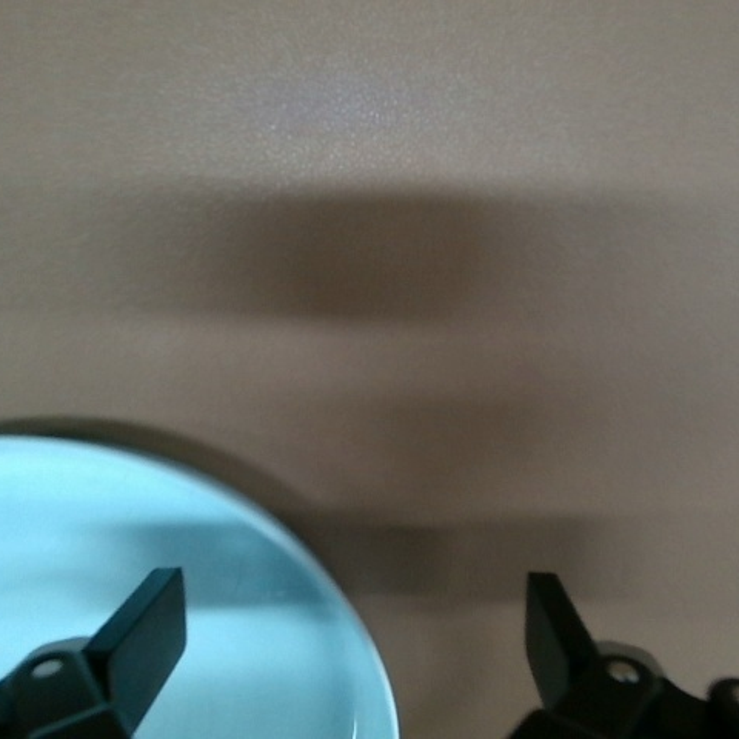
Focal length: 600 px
**Question:** So is the plate at [90, 584] left of the fingers, or right of them?
**Answer:** left

